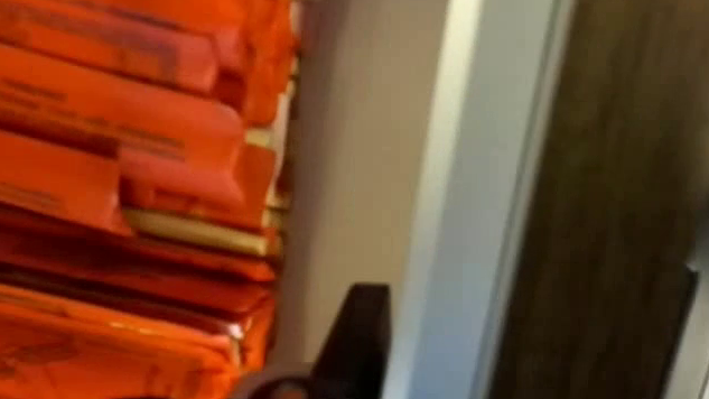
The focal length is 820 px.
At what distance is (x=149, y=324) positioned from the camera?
17.2cm

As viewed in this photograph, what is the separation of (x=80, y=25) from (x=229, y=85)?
0.088 feet

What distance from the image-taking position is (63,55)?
154 millimetres

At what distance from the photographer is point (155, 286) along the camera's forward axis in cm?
17.4

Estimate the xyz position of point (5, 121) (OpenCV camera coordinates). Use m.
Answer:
(-0.064, -0.014, 0.161)

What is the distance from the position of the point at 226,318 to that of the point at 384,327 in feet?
0.157

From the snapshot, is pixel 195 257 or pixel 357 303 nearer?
pixel 357 303

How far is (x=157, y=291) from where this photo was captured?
0.174 metres

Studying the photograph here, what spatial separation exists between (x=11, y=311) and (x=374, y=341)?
0.279 feet

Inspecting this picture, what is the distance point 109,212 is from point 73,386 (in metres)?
0.041

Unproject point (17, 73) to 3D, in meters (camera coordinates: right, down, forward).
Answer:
(-0.060, -0.023, 0.157)

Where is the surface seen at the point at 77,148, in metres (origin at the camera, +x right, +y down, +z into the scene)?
(-0.051, -0.009, 0.162)

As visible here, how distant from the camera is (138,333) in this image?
6.83 inches

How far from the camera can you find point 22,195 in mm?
165

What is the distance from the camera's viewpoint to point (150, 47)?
152 mm

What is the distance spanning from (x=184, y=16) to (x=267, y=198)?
0.135ft

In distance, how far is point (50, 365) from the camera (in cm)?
17.9

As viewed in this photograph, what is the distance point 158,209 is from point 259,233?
0.020 metres

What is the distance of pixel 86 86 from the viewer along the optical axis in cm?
15.6
